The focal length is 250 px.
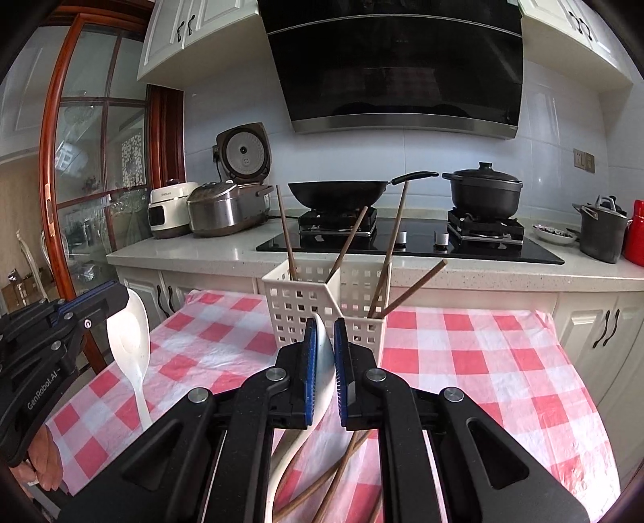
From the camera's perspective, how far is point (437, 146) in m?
0.84

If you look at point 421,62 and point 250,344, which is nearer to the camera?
point 250,344

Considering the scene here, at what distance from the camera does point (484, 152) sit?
0.79 m

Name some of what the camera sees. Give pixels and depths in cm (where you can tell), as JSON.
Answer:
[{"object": "white spoon", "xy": [131, 342], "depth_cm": 12.6}, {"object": "glass door", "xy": [84, 181]}, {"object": "white slotted basket", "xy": [322, 305], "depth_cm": 28.2}, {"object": "table", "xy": [483, 362], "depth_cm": 30.6}]

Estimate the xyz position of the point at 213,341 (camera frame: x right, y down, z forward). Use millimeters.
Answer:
(-203, 138, 410)

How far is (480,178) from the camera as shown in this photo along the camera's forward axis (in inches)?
20.93

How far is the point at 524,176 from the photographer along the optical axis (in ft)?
2.49

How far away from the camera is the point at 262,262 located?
530 millimetres

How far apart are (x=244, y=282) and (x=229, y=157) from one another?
2.336 feet

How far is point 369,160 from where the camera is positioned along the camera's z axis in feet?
3.09

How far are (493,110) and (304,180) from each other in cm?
84.7

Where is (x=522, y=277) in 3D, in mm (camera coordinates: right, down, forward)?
(396, 23, 379)

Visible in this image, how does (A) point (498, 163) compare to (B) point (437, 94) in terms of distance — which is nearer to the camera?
(B) point (437, 94)

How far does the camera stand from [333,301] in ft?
0.89

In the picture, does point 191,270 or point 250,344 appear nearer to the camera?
point 250,344

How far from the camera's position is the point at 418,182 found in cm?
92.5

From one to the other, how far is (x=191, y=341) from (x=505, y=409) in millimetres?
522

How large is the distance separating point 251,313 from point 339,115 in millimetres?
759
